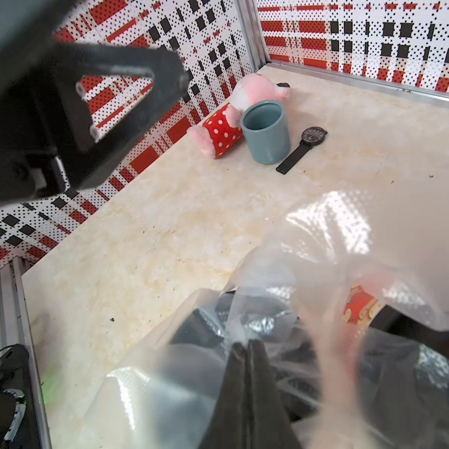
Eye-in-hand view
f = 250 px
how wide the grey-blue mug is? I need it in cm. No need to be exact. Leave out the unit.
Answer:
7
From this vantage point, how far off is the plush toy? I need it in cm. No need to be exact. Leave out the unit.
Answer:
44
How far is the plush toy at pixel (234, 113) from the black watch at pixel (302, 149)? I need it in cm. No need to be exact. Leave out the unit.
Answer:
13
